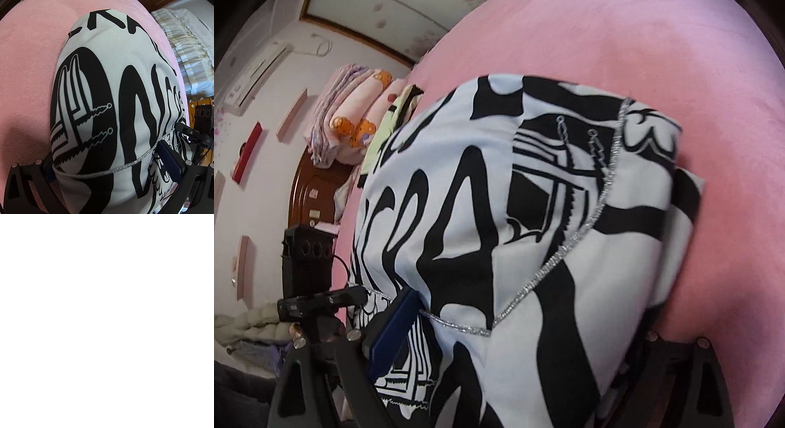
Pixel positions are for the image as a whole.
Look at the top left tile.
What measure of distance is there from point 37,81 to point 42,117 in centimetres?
4.2

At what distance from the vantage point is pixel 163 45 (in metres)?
0.40

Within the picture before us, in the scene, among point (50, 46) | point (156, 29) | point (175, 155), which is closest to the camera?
point (175, 155)

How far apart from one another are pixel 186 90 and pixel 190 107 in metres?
0.22

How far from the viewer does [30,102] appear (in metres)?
0.09

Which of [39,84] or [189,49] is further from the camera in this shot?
[189,49]

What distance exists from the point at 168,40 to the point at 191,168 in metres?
1.28

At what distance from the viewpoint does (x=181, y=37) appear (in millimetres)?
704

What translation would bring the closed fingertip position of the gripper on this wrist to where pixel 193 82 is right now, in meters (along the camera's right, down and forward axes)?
(0.818, -0.290, 0.565)

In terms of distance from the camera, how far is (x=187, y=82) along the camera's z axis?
0.76 meters

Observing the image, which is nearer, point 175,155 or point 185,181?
point 185,181

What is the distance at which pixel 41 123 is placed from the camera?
0.09 meters

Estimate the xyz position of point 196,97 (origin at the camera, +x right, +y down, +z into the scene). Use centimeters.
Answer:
(99.5, -12.1, 81.0)

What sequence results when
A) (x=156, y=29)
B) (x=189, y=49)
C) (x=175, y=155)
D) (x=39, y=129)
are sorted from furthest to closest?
(x=189, y=49) → (x=156, y=29) → (x=39, y=129) → (x=175, y=155)

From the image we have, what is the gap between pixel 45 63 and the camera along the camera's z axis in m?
0.10

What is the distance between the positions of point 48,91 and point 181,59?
1152mm

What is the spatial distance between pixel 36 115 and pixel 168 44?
2.365 ft

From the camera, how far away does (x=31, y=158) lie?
7.5 centimetres

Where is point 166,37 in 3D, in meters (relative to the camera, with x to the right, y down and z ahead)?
(0.677, -0.828, 0.828)

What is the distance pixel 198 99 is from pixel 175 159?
47.44 inches

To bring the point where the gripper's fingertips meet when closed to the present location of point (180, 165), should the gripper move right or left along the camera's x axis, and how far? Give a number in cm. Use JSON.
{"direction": "right", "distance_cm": 5.0}

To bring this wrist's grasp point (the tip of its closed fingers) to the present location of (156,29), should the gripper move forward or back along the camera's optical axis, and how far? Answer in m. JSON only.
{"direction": "forward", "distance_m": 0.316}

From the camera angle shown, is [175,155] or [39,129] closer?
[175,155]

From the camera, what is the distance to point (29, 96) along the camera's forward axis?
0.287ft

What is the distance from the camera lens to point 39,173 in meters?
0.05

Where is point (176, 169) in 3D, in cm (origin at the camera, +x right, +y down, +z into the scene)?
(5.5, 5.0, 5.6)

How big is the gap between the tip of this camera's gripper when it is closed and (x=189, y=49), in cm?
118.3
